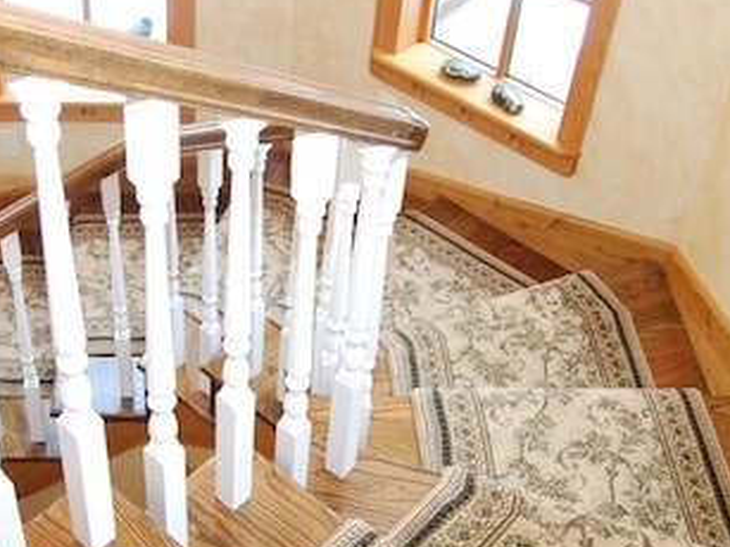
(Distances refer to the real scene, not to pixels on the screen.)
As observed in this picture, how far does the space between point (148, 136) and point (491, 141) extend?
2.97 meters

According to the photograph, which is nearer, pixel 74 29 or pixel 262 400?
pixel 74 29

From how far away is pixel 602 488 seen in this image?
2.74 m

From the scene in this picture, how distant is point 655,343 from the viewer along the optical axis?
353cm

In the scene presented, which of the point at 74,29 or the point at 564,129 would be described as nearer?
the point at 74,29

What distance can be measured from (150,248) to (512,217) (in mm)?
2925

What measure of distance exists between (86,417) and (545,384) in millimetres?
2135

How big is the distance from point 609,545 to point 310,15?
9.20ft

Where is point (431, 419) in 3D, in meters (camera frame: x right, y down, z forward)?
(0.16, 0.35, 2.64)

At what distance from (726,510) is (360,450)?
1.03 metres

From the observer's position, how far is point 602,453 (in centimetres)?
283

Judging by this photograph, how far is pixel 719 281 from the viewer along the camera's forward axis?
3.45m

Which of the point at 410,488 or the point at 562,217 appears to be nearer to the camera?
the point at 410,488

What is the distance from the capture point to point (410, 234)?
4.17m

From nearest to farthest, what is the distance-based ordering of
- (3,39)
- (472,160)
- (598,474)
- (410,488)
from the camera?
(3,39) → (410,488) → (598,474) → (472,160)

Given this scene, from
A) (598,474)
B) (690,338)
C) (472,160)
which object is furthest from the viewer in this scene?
(472,160)

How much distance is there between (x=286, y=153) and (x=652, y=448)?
2.41 metres

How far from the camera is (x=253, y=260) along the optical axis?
270 cm

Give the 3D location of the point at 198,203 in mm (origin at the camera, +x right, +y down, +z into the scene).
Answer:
(-715, -302, 4623)

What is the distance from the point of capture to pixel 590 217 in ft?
12.9

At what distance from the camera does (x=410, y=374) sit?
11.0 ft

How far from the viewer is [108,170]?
2.48m

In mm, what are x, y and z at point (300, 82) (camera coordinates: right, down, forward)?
(-86, -254, 1435)
